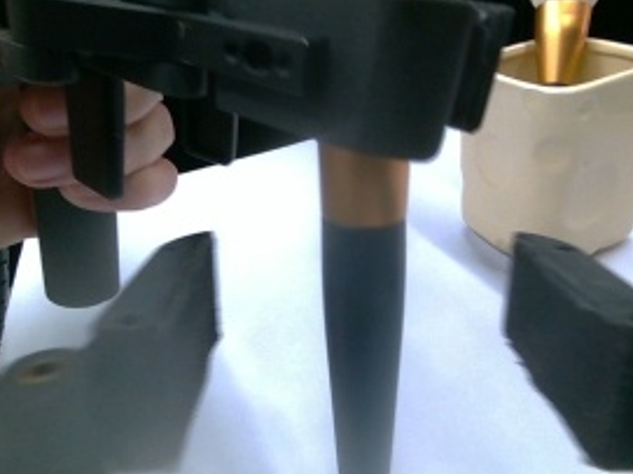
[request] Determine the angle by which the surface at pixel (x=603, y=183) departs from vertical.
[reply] about 2°
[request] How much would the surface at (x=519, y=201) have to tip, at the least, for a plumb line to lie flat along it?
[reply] about 2°
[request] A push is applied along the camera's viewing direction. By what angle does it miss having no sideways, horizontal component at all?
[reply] about 58°
